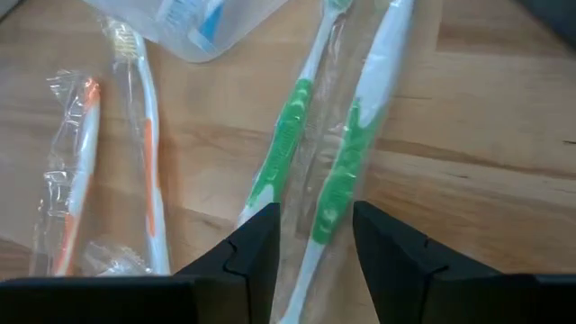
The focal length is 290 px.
Would you say the green-handled toothbrush at column 266, row 188 is left or right of the gripper?
left
depth of the green-handled toothbrush at column 266, row 188
(in m) Round it. Just the number.
0.13
